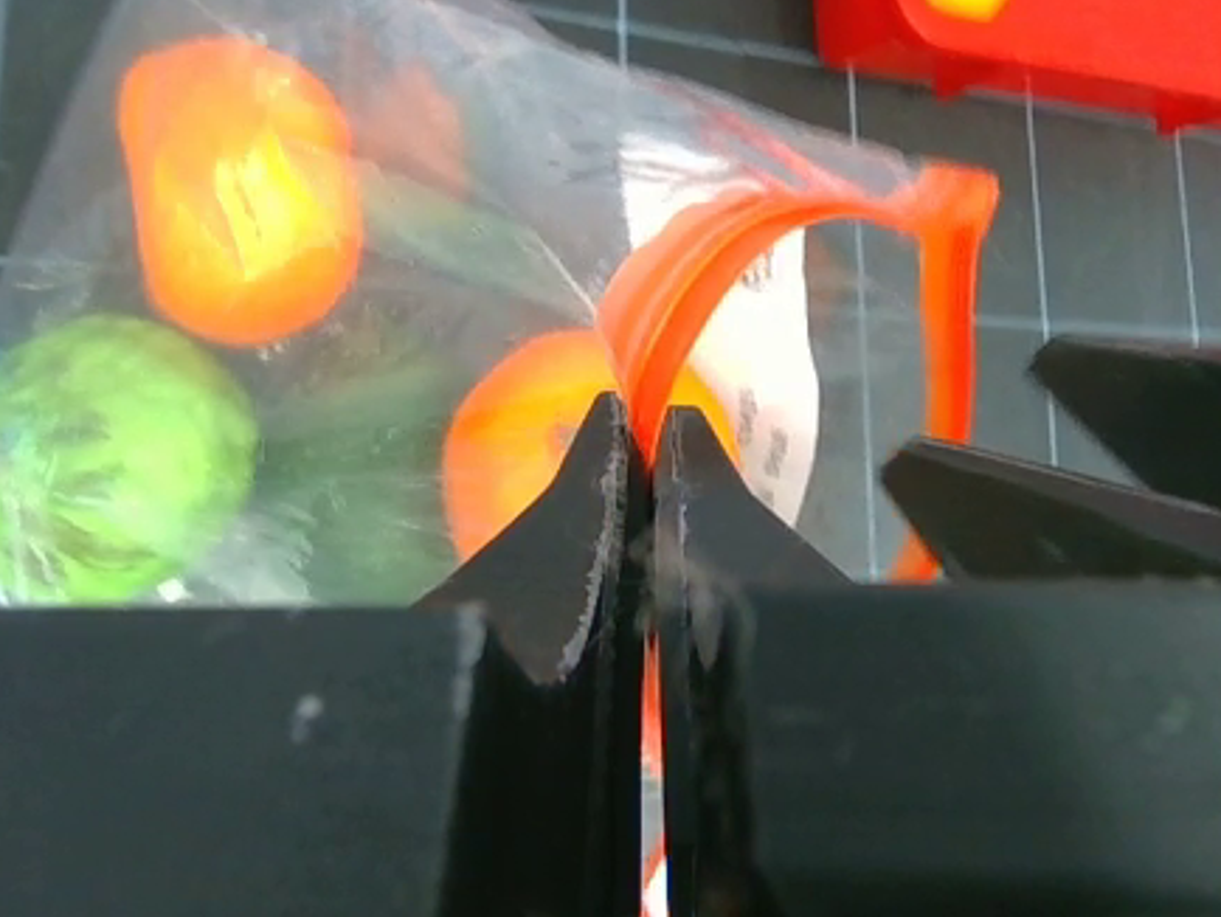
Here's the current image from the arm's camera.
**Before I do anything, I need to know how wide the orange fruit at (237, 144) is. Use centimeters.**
6.2 centimeters

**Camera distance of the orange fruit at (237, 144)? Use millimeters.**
319 millimeters

